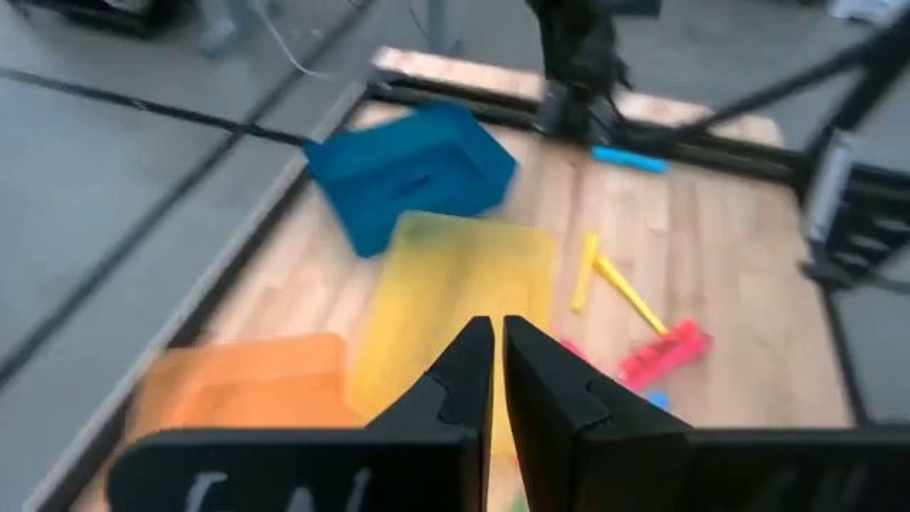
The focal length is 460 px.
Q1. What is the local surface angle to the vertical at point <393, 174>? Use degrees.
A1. 90°

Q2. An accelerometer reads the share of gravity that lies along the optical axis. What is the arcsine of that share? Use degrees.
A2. 52°

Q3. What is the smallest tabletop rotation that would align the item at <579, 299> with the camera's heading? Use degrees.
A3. 16°

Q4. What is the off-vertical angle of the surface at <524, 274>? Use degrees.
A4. 89°

